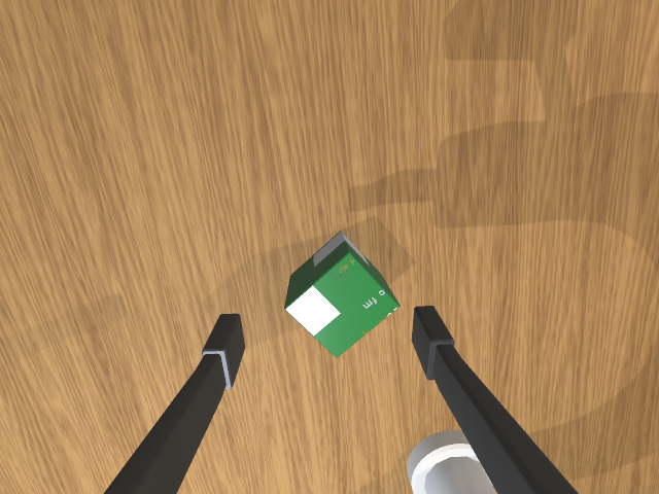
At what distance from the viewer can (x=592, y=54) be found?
0.251 m

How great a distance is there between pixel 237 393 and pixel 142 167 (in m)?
0.222

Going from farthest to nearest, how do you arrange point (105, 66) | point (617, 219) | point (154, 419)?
point (154, 419), point (617, 219), point (105, 66)

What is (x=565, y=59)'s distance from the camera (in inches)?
9.88

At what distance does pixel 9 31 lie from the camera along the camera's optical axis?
0.227 m

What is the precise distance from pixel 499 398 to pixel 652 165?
255 millimetres

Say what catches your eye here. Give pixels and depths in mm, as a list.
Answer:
- box (339, 295): 221 mm

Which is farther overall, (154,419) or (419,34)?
(154,419)

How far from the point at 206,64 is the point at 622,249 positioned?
38.9 centimetres

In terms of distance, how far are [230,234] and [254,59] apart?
5.35 inches

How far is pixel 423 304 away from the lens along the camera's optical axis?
0.985ft

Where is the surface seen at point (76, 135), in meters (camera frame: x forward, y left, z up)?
(0.247, 0.193, 0.085)

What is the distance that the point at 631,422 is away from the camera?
0.351 meters

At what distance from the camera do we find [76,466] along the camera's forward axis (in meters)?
0.328

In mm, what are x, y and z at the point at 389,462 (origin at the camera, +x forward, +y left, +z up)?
(348, -65, -233)

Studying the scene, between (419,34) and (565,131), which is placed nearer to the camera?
(419,34)

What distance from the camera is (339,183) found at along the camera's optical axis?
0.876 ft

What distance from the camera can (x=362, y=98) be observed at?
0.823 feet
